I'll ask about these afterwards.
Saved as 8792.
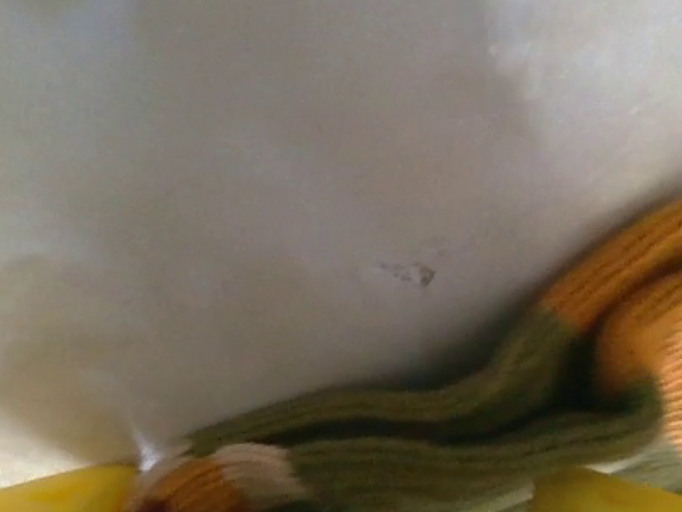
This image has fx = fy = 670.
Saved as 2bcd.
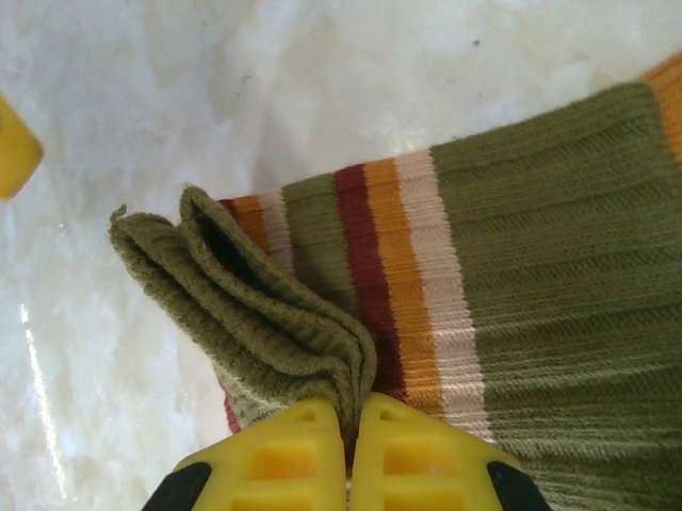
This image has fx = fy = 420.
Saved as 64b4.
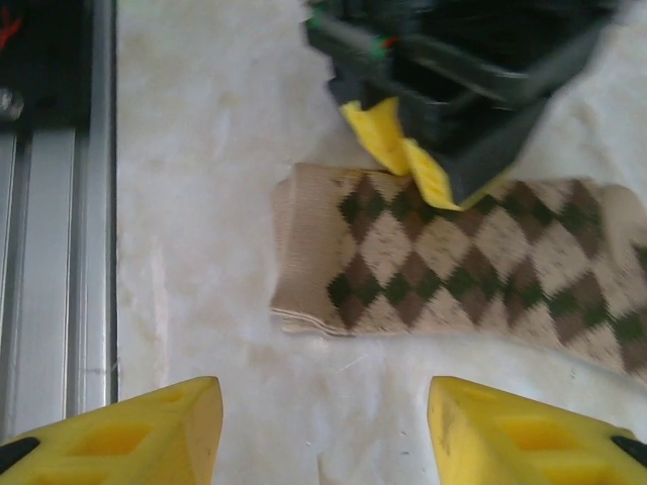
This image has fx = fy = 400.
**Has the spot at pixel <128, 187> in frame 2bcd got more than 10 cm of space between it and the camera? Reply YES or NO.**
YES

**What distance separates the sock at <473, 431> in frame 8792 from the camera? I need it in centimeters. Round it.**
Looks like 9 cm.

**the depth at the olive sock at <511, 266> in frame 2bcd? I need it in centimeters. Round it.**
The camera is 10 cm from the olive sock at <511, 266> in frame 2bcd.

